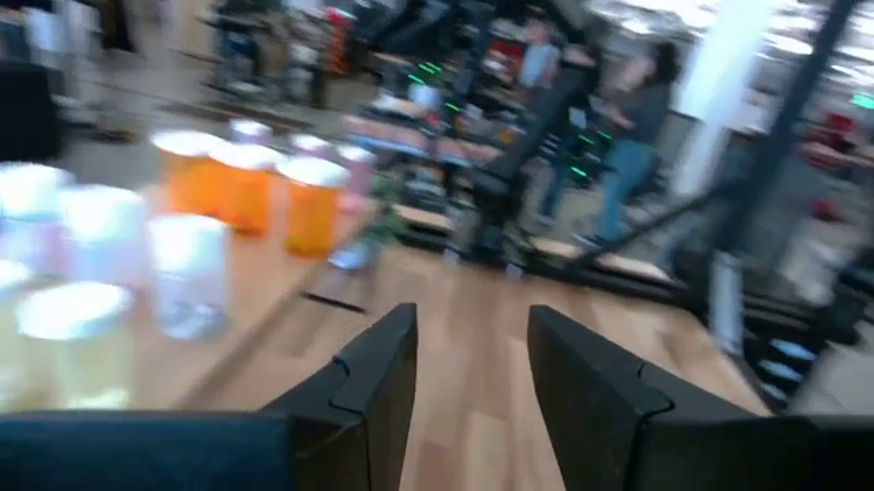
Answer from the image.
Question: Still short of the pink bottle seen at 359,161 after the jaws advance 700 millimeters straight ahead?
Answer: No

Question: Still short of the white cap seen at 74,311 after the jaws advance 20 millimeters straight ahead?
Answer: Yes

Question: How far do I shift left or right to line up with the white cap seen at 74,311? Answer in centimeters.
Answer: Approximately 13.8 centimeters left.

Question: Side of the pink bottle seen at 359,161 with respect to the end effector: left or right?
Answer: For the pink bottle seen at 359,161, it's left.

